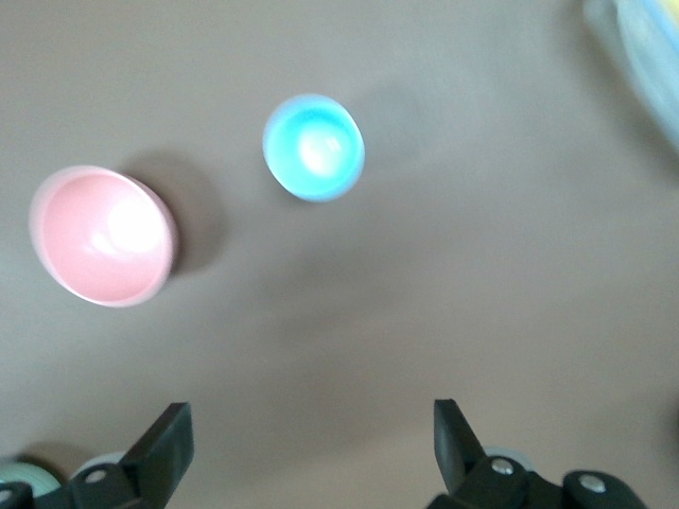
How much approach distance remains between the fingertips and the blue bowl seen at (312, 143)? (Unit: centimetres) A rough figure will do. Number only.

25

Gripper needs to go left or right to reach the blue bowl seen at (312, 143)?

left

